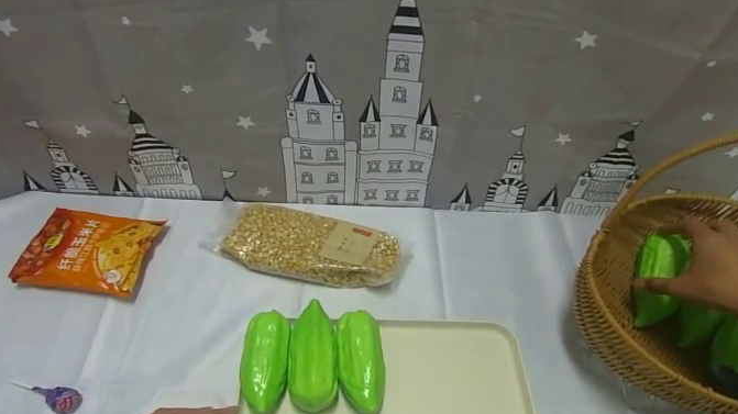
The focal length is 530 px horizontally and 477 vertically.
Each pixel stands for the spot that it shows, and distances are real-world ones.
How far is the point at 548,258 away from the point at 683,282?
18.1cm

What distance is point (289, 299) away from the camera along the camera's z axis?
60.5 cm

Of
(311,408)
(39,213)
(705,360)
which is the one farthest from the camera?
(39,213)

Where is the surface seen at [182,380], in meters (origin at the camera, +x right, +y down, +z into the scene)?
(-0.195, 0.201, 0.527)

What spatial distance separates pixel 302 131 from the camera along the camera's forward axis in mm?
642

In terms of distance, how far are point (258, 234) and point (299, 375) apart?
0.216m

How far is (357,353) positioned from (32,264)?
0.395 m

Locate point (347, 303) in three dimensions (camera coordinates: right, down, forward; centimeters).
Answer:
(-2.5, 12.6, 61.1)

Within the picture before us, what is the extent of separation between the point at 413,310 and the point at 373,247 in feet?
0.317

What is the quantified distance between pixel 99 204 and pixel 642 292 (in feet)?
2.235

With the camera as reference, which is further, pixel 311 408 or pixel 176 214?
pixel 176 214

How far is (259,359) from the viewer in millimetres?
503

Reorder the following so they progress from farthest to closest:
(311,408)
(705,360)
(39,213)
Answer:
(39,213), (705,360), (311,408)

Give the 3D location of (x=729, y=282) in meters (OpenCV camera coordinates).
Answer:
(0.326, 0.078, 0.499)

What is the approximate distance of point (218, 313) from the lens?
585mm

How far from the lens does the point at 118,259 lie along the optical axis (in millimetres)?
600

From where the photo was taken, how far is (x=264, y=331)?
524mm

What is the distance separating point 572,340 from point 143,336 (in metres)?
0.482

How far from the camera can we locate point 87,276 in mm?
579

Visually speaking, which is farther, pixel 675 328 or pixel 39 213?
pixel 39 213

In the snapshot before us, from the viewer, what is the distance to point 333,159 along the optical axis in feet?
2.204

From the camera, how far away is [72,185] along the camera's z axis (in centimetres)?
69.6

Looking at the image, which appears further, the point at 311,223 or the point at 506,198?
the point at 506,198
